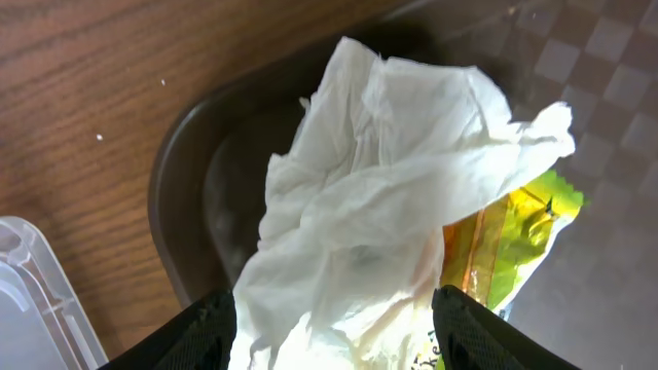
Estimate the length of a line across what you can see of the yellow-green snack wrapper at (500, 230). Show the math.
Real span ~ 2.5 cm
Endpoints: (478, 213), (541, 262)
Apparent span = sqrt((541 - 478)**2 + (262 - 213)**2) = 80 px
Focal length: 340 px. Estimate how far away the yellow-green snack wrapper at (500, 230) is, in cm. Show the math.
Depth = focal length * real span / apparent span = 340 * 2.5 / 80 = 10.6 cm
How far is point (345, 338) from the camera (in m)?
0.100
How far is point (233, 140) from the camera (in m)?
0.135
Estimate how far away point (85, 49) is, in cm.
14.1
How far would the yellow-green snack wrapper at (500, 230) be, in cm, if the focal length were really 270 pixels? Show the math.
Depth = focal length * real span / apparent span = 270 * 2.5 / 80 = 8.4 cm
